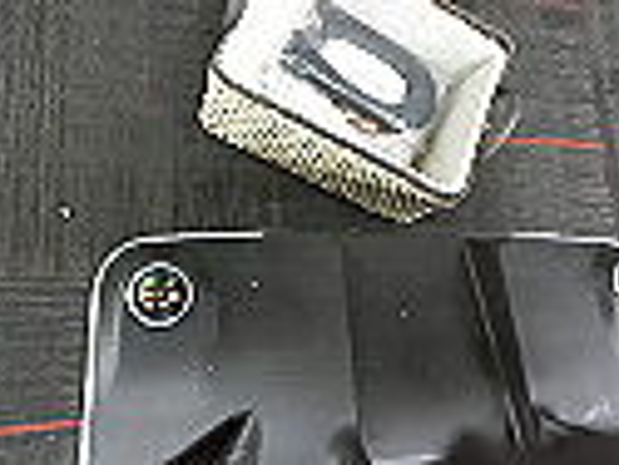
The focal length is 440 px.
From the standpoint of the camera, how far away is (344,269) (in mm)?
492

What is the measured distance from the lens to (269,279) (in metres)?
0.426

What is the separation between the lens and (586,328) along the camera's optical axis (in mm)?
503

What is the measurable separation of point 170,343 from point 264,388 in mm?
92

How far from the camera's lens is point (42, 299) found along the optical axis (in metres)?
0.602

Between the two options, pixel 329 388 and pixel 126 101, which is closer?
pixel 329 388

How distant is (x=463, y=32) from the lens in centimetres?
68.0

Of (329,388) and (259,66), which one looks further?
(259,66)

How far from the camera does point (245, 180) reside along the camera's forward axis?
2.338 feet

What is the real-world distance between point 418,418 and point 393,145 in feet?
1.423

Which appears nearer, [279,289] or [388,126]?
[279,289]

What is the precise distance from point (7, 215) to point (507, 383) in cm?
67.2

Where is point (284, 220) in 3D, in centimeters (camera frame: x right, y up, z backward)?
(-3.9, 2.0, -71.9)

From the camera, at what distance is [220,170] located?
0.704 metres

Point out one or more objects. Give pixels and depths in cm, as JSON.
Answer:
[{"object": "carpet", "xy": [37, 131], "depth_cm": 64.0}]

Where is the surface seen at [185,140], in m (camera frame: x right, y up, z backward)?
(-0.192, 0.142, -0.697)

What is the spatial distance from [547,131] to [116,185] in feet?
2.704

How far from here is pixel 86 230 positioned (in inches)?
24.95
